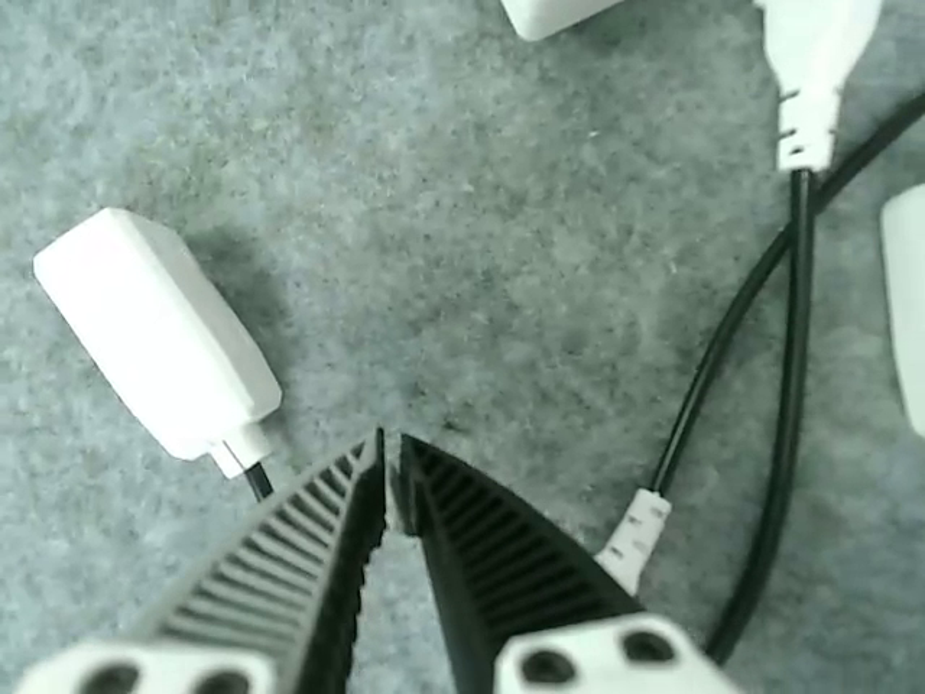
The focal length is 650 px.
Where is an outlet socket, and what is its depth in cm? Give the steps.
Pixel: (155, 337)
Edge pixels: (82, 221), (254, 463)
Size in the image = √((254 − 82)² + (463 − 221)²) = 297 px
Actual size ≈ 5.7 cm
Distance from the camera = focal length × actual size / size in the image = 650 × 5.7 / 297 = 12.5 cm
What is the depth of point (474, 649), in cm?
7.8
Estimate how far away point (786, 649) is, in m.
0.139
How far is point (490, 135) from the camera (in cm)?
14.4
